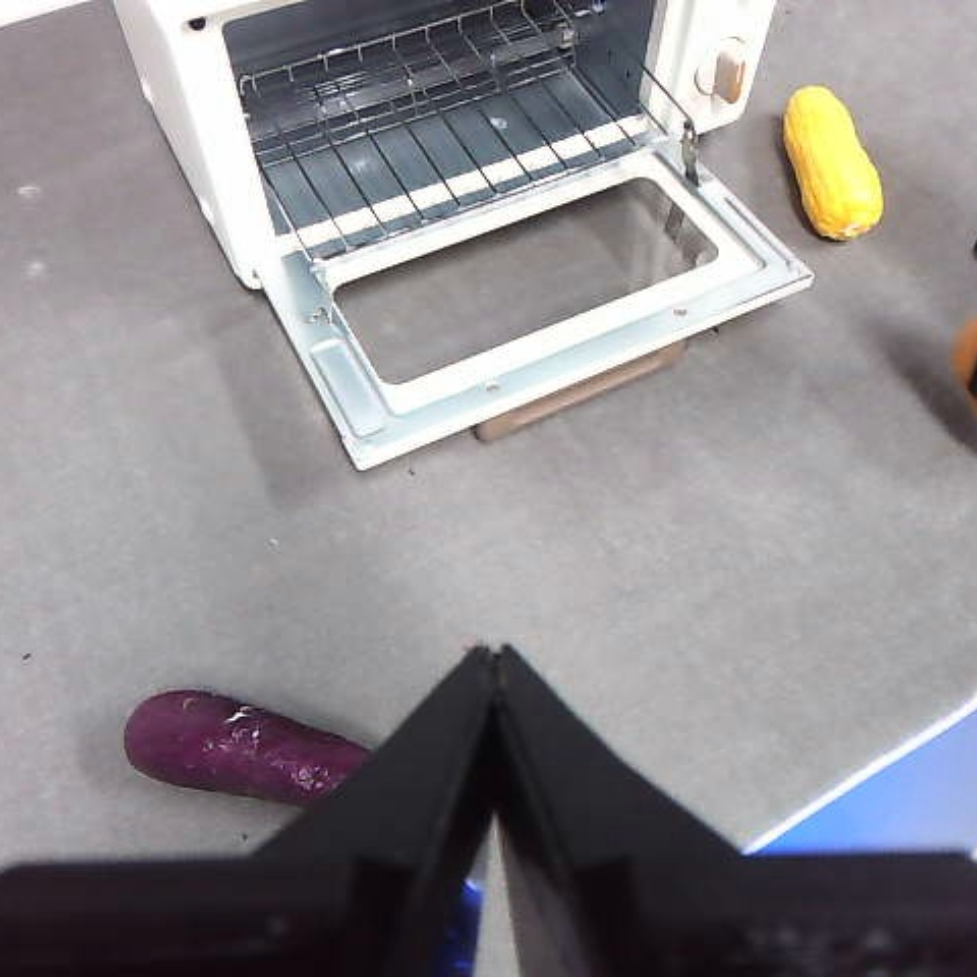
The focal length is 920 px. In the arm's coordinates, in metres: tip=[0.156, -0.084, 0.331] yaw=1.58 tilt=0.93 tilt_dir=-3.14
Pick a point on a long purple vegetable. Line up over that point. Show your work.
Long purple vegetable: pixel (231, 745)
Where the gripper would land: (493, 975)
Error right in the picture ~ -0.114 m
Error up in the picture ~ 0.084 m
Picture right, in the arm's axes = (cos(yaw), sin(yaw)) = (cos(1.58), sin(1.58)) = (-0.009, 1.000)
Picture up, in the arm's axes = (-sin(yaw), cos(yaw)) = (-1.000, -0.009)
Move = error right * picture right + error up * picture up = -0.114 * (-0.009, 1.000) + 0.084 * (-1.000, -0.009) = (-0.083, -0.115) m
Target = tip + move = (0.156, -0.084) + (-0.083, -0.115) = (0.073, -0.199) m
Distance to move = sqrt((-0.083)**2 + (-0.115)**2) = 0.142 m
Lined up before the move (within 0.02 m)? 0.142 >= 0.02, so no
